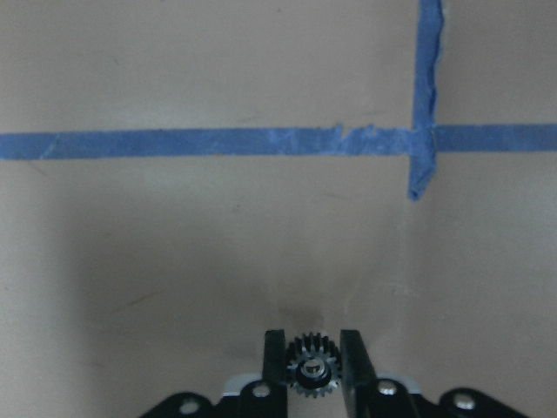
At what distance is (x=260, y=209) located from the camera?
155 mm

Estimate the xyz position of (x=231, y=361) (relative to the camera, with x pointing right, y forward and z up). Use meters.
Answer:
(-0.021, 0.168, -0.063)

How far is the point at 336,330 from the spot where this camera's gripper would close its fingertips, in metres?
0.014

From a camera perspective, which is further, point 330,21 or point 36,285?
point 36,285

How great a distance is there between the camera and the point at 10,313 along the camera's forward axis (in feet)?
0.545

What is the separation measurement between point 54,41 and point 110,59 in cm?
2.1

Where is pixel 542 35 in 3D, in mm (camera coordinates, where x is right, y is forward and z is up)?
(92, 142, 62)

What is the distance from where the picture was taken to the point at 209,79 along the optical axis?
0.146m

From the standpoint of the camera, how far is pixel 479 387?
169 mm

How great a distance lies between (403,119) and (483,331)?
0.092 metres

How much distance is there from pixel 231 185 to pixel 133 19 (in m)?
0.068

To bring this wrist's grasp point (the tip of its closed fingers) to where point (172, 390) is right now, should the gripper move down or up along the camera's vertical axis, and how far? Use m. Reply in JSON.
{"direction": "down", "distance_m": 0.019}

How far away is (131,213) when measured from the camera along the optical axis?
15.7 cm

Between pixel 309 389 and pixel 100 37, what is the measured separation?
0.451 ft

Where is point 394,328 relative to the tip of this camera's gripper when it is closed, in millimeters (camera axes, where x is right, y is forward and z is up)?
(34, 4, 9)

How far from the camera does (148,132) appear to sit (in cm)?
15.1

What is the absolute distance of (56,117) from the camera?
15.0 centimetres

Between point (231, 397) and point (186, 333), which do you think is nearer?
point (231, 397)

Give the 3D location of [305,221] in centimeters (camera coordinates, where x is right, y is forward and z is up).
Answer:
(1.0, 15.6, -0.4)

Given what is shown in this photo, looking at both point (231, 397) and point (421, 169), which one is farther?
point (421, 169)

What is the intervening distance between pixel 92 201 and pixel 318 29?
10.6 cm

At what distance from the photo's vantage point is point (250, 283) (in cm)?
16.2

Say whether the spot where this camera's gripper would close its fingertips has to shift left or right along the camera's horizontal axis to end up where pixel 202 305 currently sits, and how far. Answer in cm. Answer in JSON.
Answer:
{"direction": "left", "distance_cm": 4.4}

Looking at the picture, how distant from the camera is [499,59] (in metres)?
0.143

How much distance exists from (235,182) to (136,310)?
0.220 ft

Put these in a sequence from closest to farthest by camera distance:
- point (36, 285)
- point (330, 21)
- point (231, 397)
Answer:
point (231, 397) < point (330, 21) < point (36, 285)

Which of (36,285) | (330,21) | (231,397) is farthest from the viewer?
(36,285)
